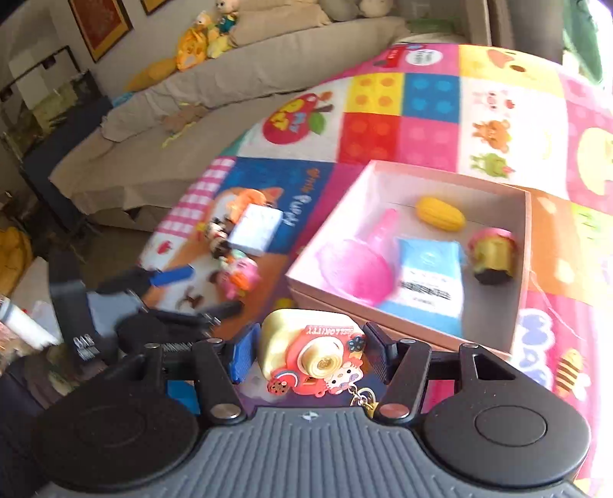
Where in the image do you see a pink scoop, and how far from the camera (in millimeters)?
(360, 268), 281 millimeters

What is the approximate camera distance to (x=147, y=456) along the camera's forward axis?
1.51 inches

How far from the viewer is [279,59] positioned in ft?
3.28

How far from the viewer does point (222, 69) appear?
1119 mm

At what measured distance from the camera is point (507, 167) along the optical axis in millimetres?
354

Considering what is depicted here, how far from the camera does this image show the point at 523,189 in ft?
1.09

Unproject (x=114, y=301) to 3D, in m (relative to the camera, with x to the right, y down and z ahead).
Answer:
(-0.192, 0.041, 0.230)

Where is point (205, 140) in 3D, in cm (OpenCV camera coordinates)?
(-40.5, -45.8, 98.3)

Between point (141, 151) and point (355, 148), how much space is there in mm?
1338

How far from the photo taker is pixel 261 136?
1.650 feet

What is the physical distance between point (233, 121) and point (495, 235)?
1.08 metres

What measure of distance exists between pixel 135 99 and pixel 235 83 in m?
0.90

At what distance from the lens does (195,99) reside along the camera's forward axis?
1.29 m

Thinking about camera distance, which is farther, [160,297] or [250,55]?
[250,55]

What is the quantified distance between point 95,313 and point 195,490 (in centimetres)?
23.5

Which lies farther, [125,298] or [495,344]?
[125,298]

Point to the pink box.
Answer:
(384, 307)

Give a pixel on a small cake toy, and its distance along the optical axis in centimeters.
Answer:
[492,254], 23.7 centimeters

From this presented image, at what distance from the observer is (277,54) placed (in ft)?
3.23

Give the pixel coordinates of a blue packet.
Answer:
(425, 279)
